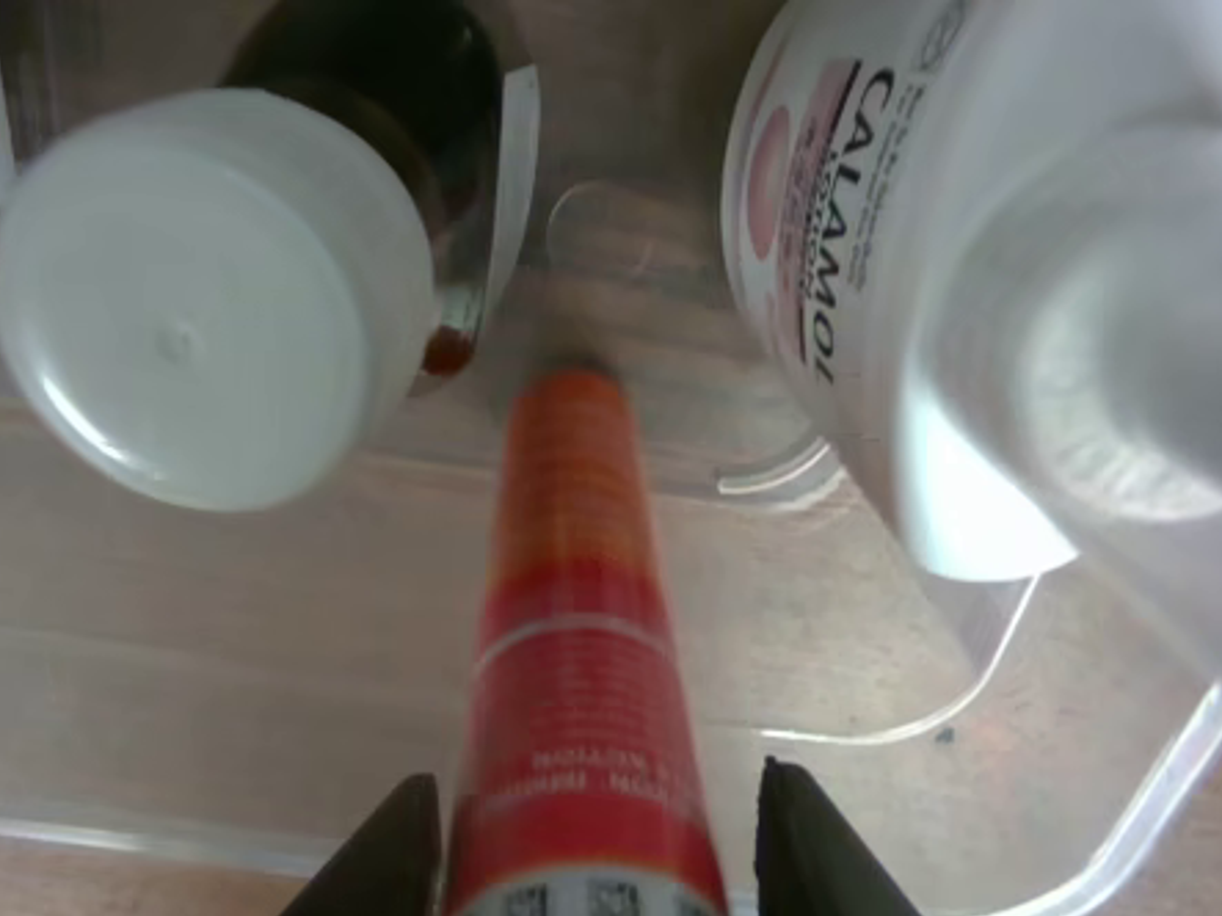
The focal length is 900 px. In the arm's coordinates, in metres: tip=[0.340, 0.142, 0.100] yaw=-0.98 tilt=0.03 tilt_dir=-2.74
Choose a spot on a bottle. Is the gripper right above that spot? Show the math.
Bottle: at (246, 260)
Going straight down, the gripper lands at: (572, 428)
Gap right in the image ~ -0.021 m
Gap up in the image ~ 0.060 m
Image right, in the arm's axes = (cos(yaw), sin(yaw)) = (cos(-0.98), sin(-0.98)) = (0.557, -0.830)
Image up, in the arm's axes = (-sin(yaw), cos(yaw)) = (0.830, 0.557)
Move = gap right * image right + gap up * image up = -0.021 * (0.557, -0.830) + 0.060 * (0.830, 0.557) = (0.038, 0.051) m
Goal = tip + move = (0.340, 0.142) + (0.038, 0.051) = (0.378, 0.193) m
Length of the move = sqrt(0.038**2 + 0.051**2) = 0.064 m
Lined up (within 0.02 m)? 0.064 >= 0.02, so no
